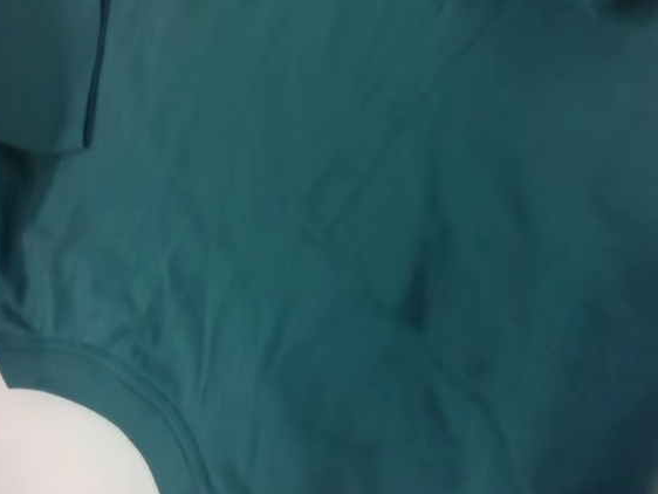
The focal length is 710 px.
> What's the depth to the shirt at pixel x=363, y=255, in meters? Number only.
0.272
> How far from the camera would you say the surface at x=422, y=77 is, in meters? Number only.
0.273
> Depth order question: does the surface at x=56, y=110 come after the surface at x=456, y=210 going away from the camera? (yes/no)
yes
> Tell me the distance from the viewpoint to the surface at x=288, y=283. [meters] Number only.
0.292
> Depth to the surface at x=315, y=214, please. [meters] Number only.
0.292
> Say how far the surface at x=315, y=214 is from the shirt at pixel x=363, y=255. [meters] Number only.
0.032
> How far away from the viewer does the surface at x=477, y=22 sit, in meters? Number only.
0.263
